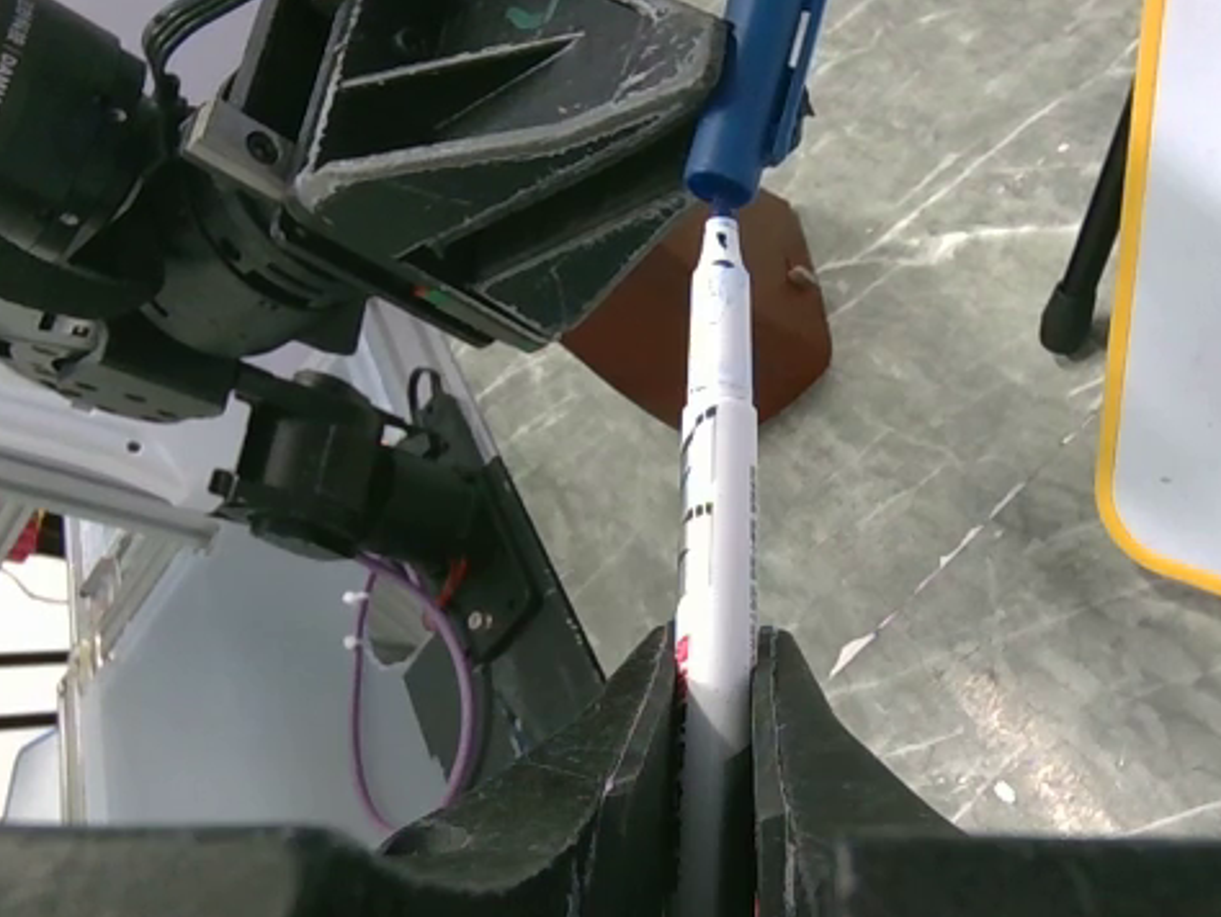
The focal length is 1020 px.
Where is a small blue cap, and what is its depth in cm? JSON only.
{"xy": [748, 130], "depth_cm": 14.6}
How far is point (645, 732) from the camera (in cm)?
10.5
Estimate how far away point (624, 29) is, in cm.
15.7
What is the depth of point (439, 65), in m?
0.17
